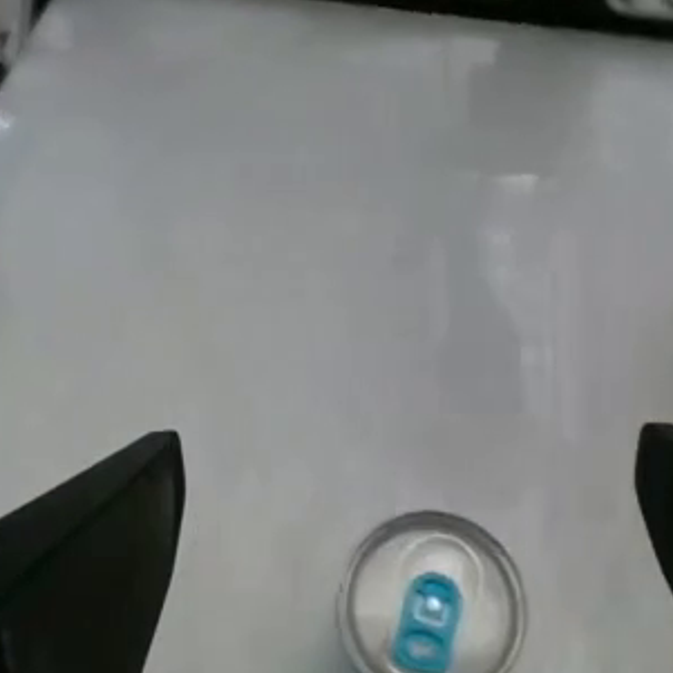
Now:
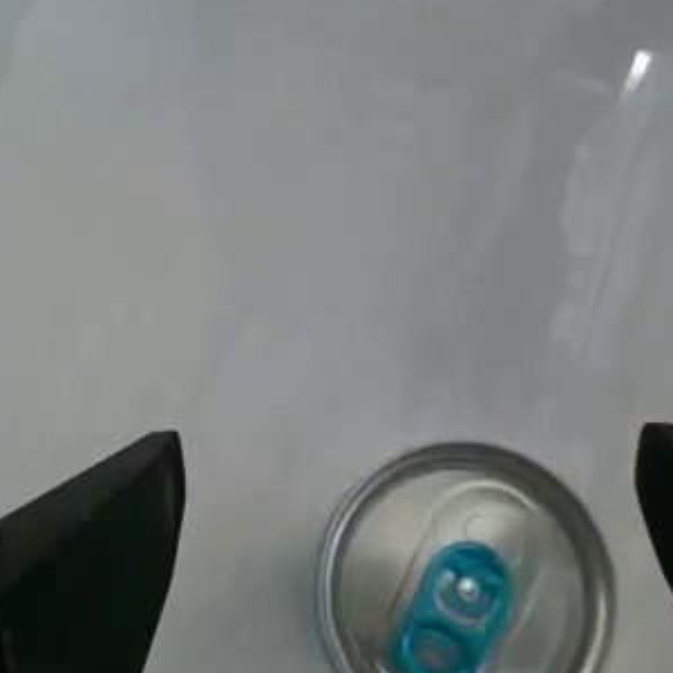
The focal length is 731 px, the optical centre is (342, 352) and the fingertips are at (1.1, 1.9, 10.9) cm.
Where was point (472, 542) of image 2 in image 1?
[432, 573]
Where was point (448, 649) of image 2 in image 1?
[429, 644]
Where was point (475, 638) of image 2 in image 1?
[444, 634]
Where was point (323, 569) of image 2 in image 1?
[340, 606]
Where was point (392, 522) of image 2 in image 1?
[379, 569]
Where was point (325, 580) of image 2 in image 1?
[343, 612]
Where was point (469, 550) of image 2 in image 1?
[430, 579]
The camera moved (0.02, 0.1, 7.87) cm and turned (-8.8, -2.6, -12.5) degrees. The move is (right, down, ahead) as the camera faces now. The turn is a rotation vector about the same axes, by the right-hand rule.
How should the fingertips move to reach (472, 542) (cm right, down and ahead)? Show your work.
Same point in image 1: (432, 573)
Lens distortion: small
With the camera's turn undone = (432, 573) rotated by (8.8, 2.6, 12.5) degrees = (425, 474)
Shift in y = 474 - 542 = -68 px
Pixels from centre = 474 - 352 = 122 px
Depth = (focal length * move down - pixels from centre * move ahead) / shift = (731 * 0.1 - 122 * 7.87) / (-68) = (73.1 - 960.14) / (-68) = -887.04 / (-68) = 13.0 cm
Right of the camera = (x - centre x) * depth / focal length = (472 - 342) * 13.0 / 731 = 2.3 cm
Down from the camera = (y - centre y) * depth / focal length = (542 - 352) * 13.0 / 731 = 3.4 cm
From the fingertips = (right, down, depth) - fingertips = (2.3, 3.4, 13.0) - (1.1, 1.9, 10.9) = (1.2, 1.5, 2.1) cm
Between the fingers? no
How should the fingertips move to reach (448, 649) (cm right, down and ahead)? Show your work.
Same point in image 1: (429, 644)
Lens distortion: small
With the camera's turn undone = (429, 644) rotated by (8.8, 2.6, 12.5) degrees = (407, 537)
Shift in y = 537 - 649 = -112 px
Pixels from centre = 537 - 352 = 185 px
Depth = (focal length * move down - pixels from centre * move ahead) / shift = (731 * 0.1 - 185 * 7.87) / (-112) = (73.1 - 1455.95) / (-112) = -1382.85 / (-112) = 12.3 cm
Right of the camera = (x - centre x) * depth / focal length = (448 - 342) * 12.3 / 731 = 1.8 cm
Down from the camera = (y - centre y) * depth / focal length = (649 - 352) * 12.3 / 731 = 5.0 cm
From the fingertips = (right, down, depth) - fingertips = (1.8, 5.0, 12.3) - (1.1, 1.9, 10.9) = (0.7, 3.1, 1.4) cm
Between the fingers? no
